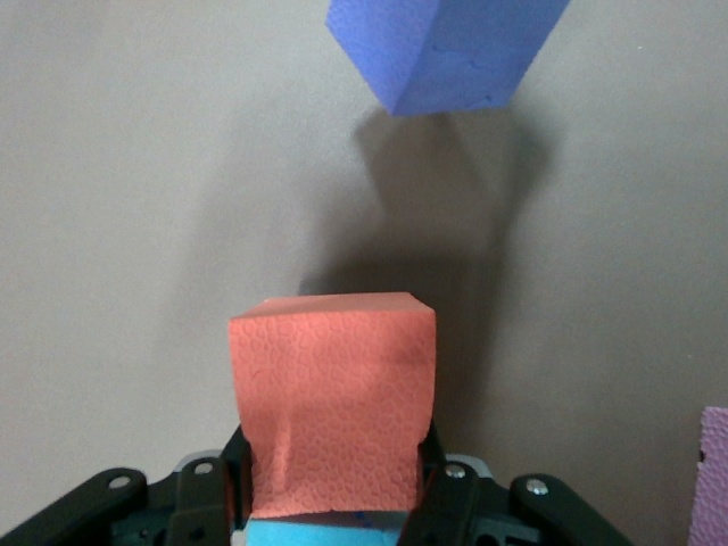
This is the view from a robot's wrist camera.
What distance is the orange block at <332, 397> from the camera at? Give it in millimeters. 124
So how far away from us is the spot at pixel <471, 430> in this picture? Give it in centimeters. 18.5
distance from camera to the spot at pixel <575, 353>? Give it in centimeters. 18.7
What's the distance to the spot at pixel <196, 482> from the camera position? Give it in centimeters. 10.9
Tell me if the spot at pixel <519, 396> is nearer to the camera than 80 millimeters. Nope.
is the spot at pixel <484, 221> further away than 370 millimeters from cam Nope.
